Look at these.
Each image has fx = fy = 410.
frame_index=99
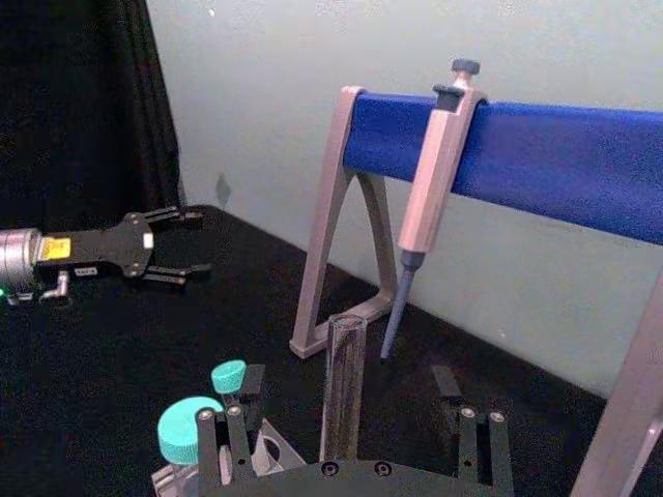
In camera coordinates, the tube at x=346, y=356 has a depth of 19.3 cm.
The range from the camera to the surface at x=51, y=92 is 82.5 cm.
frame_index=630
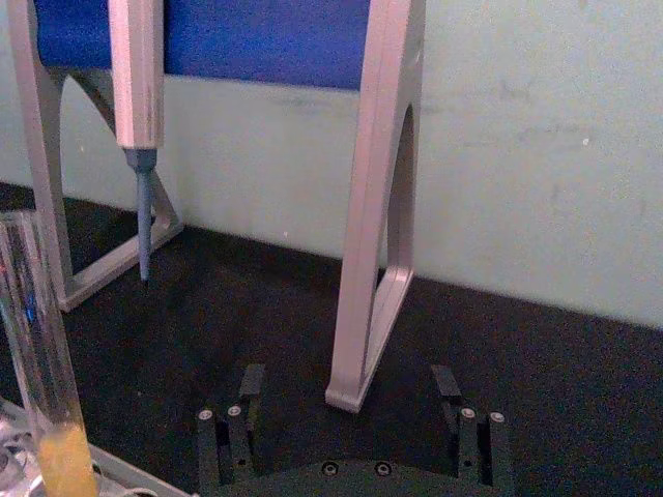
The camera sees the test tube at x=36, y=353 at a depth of 16.1 cm.
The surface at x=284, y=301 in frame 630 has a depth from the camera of 38.2 cm.
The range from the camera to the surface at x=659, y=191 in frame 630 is 30.7 cm.
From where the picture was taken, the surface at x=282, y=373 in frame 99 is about 42.2 cm away.
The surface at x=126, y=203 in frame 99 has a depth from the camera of 99.4 cm.
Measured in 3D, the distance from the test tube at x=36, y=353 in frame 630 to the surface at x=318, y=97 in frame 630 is 29.6 cm.
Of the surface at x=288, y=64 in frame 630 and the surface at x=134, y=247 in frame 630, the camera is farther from the surface at x=134, y=247 in frame 630.
